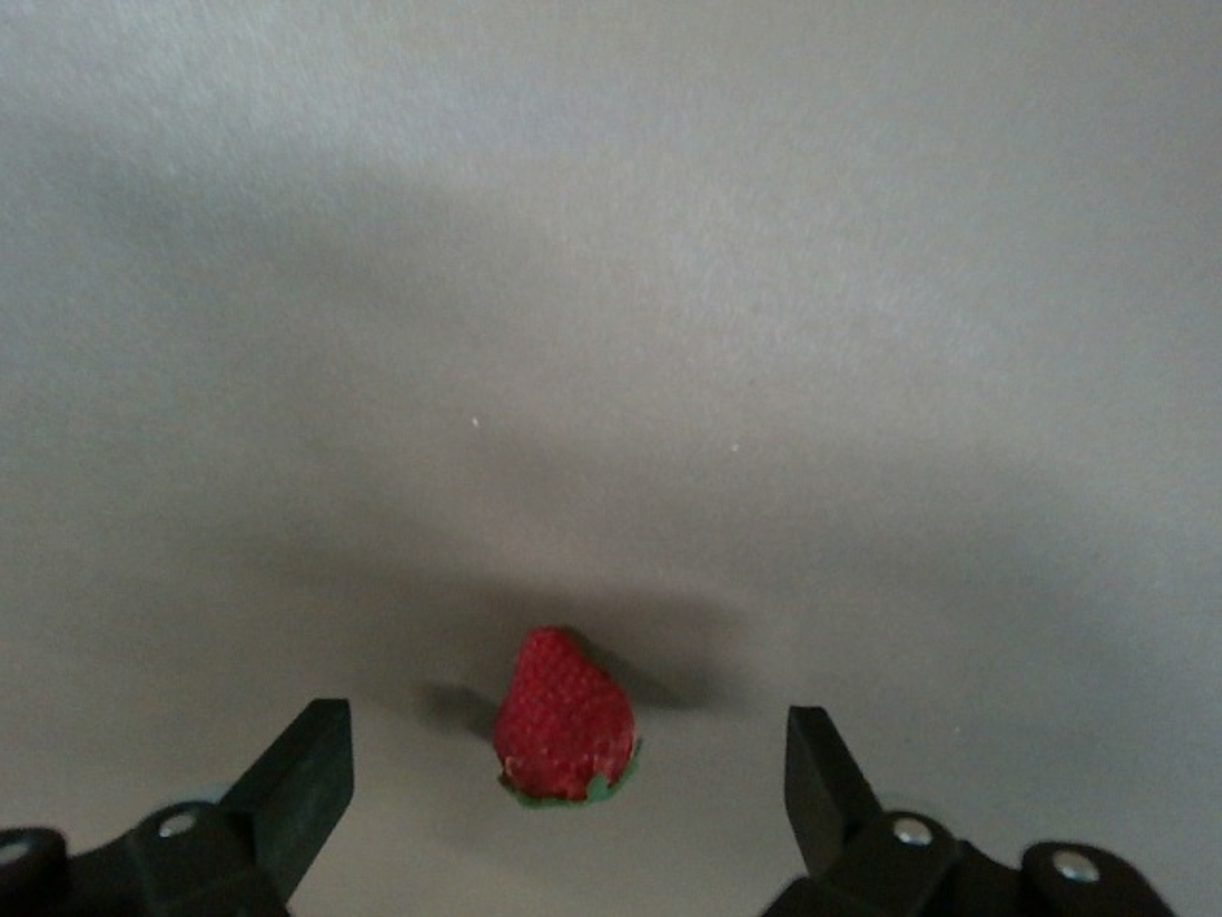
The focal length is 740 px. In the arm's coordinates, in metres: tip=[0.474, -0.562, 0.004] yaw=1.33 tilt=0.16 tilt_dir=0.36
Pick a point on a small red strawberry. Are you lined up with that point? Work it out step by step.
Small red strawberry: at (566, 726)
Going straight down, the gripper lands at: (570, 746)
Gap right in the picture ≈ 0.000 m
Gap up in the picture ≈ 0.010 m
Picture right, in the arm's axes = (cos(yaw), sin(yaw)) = (cos(1.33), sin(1.33)) = (0.238, 0.971)
Picture up, in the arm's axes = (-sin(yaw), cos(yaw)) = (-0.971, 0.238)
Move = gap right · picture right + gap up · picture up = 0.000 · (0.238, 0.971) + 0.010 · (-0.971, 0.238) = (-0.010, 0.002) m
Target = tip + move = (0.474, -0.562) + (-0.010, 0.002) = (0.464, -0.560) m
Length of the move = √((-0.010)² + 0.002²) = 0.010 m
Lined up (within 0.02 m)? 0.010 < 0.02, so yes
